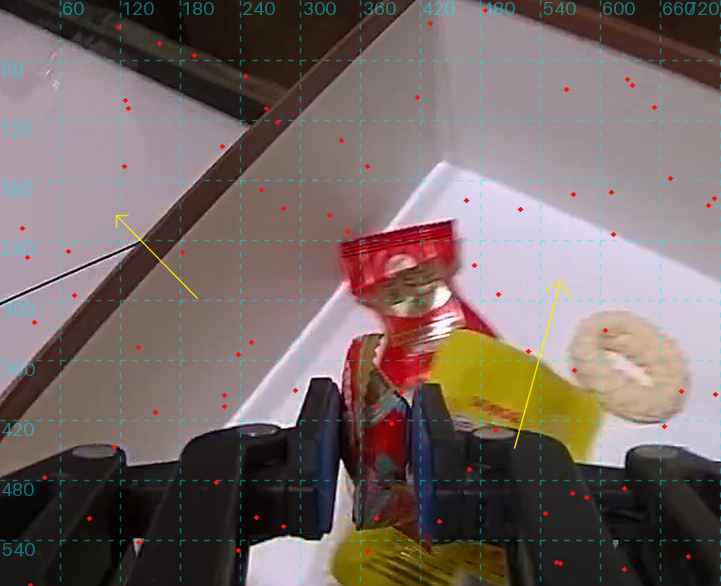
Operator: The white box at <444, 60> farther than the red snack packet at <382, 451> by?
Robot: by 6.6in
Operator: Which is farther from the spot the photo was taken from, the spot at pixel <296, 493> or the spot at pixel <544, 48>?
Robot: The spot at pixel <544, 48> is further.
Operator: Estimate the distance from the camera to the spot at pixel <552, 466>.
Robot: Close to 3.9in.
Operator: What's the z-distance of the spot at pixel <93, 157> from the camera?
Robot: 16.0in or so.
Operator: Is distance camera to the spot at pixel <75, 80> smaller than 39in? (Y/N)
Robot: Y.
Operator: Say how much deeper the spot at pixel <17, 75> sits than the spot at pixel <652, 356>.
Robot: Depth difference is 6.8in.
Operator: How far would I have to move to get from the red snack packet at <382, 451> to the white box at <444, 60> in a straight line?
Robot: The distance is about 8.5in.
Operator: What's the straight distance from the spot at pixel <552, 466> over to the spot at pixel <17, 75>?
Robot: Around 18.8in, point to point.
